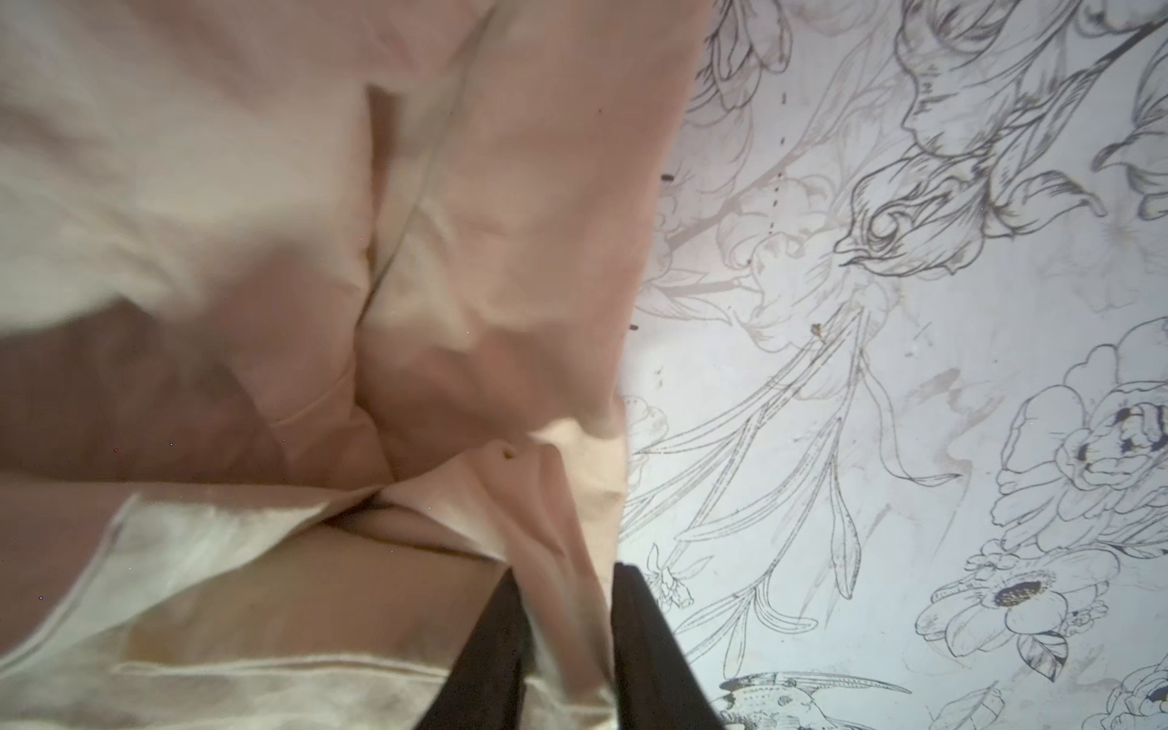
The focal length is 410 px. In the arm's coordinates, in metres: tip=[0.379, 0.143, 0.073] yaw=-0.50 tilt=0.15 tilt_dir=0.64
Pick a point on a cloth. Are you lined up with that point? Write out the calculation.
Cloth: at (326, 206)
Going straight down, the gripper lands at: (577, 592)
Error right in the image ≈ -0.059 m
Error up in the image ≈ 0.078 m
Image right, in the arm's axes = (cos(yaw), sin(yaw)) = (cos(-0.50), sin(-0.50)) = (0.878, -0.479)
Image up, in the arm's axes = (-sin(yaw), cos(yaw)) = (0.479, 0.878)
Move = error right * image right + error up * image up = -0.059 * (0.878, -0.479) + 0.078 * (0.479, 0.878) = (-0.014, 0.097) m
New position = tip + move = (0.379, 0.143) + (-0.014, 0.097) = (0.365, 0.240) m
Length of the move = sqrt((-0.014)^2 + 0.097^2) = 0.098 m
Lined up (within 0.02 m)? 0.098 >= 0.02, so no
